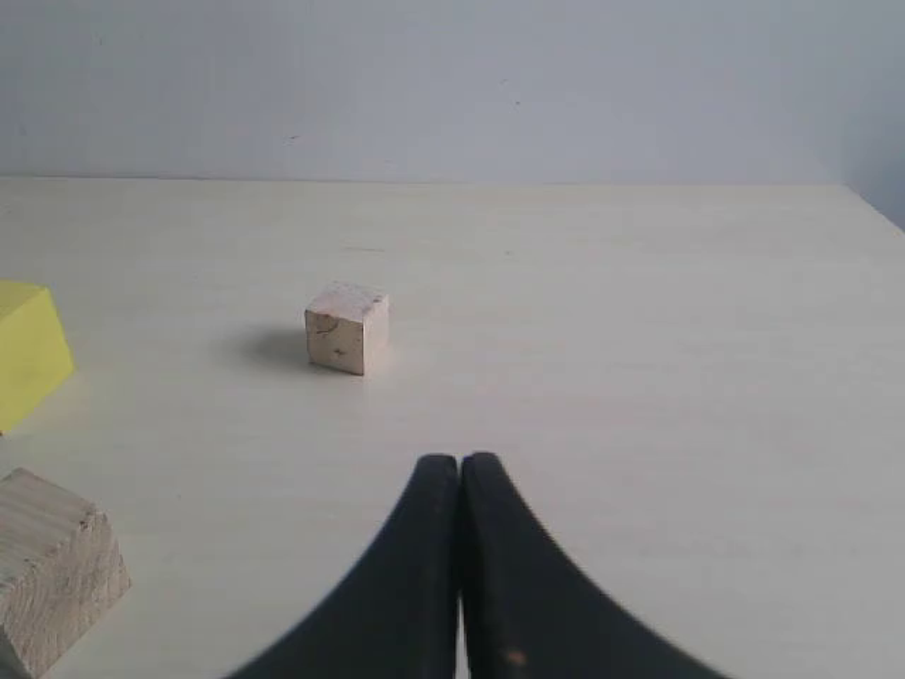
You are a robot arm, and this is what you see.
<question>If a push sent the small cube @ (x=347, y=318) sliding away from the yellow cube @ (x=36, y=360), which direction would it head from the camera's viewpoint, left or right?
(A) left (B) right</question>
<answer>B</answer>
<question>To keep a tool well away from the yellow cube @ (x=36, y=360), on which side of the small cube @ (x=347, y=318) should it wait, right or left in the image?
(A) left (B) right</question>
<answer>B</answer>
